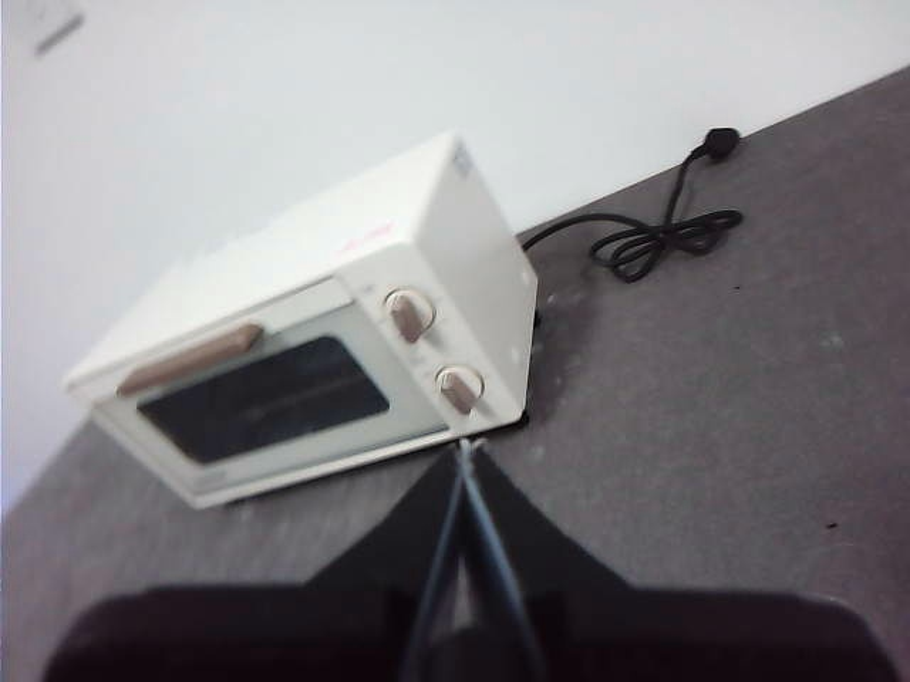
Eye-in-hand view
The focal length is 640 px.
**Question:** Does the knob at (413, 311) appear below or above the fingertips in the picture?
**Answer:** The knob at (413, 311) appears above the fingertips in the picture.

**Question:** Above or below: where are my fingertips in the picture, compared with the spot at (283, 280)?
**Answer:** In the picture, the fingertips are below the spot at (283, 280).

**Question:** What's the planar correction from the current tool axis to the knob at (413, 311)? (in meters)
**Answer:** Move 0.036 meters to the left and 0.071 meters down.

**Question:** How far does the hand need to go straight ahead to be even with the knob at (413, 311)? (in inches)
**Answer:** 12.0 inches from the fingertips.

